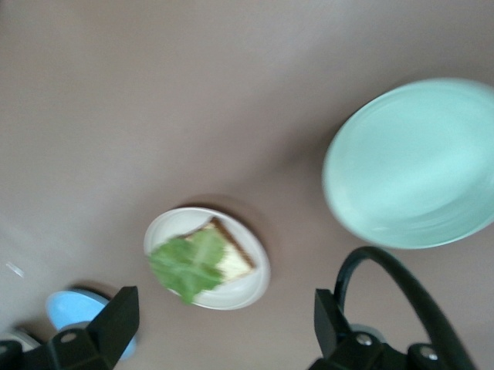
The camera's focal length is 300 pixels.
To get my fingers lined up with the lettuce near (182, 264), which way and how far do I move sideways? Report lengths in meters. Relative to the jaws, the side-to-side position of the lettuce near (182, 264) is 0.090 m to the left.
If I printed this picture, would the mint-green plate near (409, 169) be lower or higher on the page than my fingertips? In the picture, the mint-green plate near (409, 169) appears higher than the fingertips.
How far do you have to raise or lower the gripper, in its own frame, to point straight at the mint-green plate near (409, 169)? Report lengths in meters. For the arm to point straight at the mint-green plate near (409, 169), its up/down shift in the end effector's frame is 0.057 m up.
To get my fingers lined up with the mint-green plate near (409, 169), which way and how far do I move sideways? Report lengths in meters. Relative to the jaws, the side-to-side position of the mint-green plate near (409, 169) is 0.200 m to the right.
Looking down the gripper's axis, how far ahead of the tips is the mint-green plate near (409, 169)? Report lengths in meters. In the gripper's forward direction, the gap from the tips to the mint-green plate near (409, 169) measures 0.190 m.
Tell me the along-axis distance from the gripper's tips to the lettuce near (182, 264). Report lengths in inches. Along the tool axis, the lettuce near (182, 264) sits beyond the tool tip by 11.5 in.
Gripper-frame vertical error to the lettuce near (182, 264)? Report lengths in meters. The up/down move of the end effector in its own frame that lines it up with the lettuce near (182, 264) is 0.096 m down.
